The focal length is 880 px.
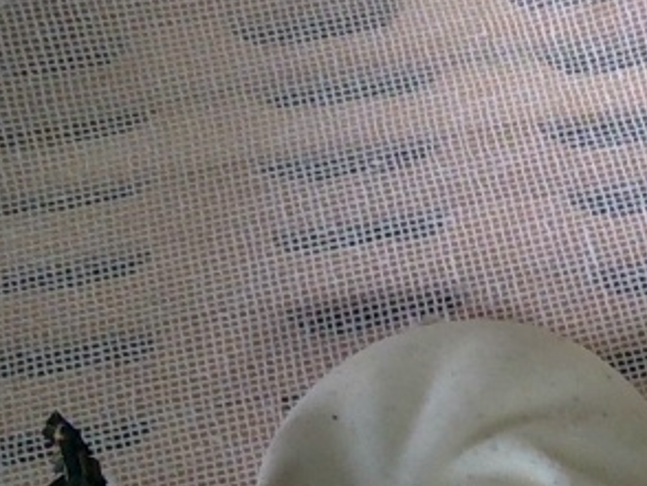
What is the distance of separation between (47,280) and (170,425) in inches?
1.22

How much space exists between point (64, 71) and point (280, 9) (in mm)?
37

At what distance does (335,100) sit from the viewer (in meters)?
0.151

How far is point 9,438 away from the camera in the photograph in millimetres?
133

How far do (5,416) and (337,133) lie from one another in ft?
0.226

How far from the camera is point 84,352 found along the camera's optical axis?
0.449 feet

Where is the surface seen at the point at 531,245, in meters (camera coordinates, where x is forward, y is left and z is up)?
(0.141, -0.034, 0.000)

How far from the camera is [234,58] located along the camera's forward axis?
153 mm

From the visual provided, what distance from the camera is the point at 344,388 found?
0.105 m

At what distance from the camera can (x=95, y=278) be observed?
5.59 inches

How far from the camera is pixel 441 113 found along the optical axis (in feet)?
0.491

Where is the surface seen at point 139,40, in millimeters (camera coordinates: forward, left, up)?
(151, 30, 33)

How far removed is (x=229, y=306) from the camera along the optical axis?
0.457 feet

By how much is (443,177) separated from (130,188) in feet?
0.168

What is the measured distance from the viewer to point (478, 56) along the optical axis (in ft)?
0.502

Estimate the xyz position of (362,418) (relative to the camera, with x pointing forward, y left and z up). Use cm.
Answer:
(10.0, -0.5, -2.0)

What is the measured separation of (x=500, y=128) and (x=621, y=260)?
1.18 inches

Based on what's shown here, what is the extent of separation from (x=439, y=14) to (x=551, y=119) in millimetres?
27
